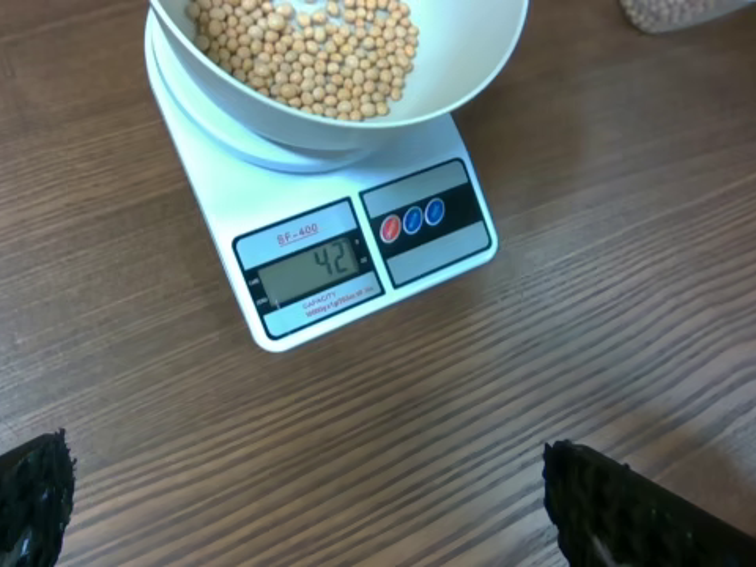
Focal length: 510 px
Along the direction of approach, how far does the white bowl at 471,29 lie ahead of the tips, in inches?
7.9 inches
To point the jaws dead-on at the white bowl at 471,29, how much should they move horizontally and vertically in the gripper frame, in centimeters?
Right 7.2 centimeters and up 7.5 centimeters
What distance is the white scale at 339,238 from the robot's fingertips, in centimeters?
18.3 centimeters
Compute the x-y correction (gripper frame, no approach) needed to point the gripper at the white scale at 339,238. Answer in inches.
Right 0.4 inches and down 0.9 inches
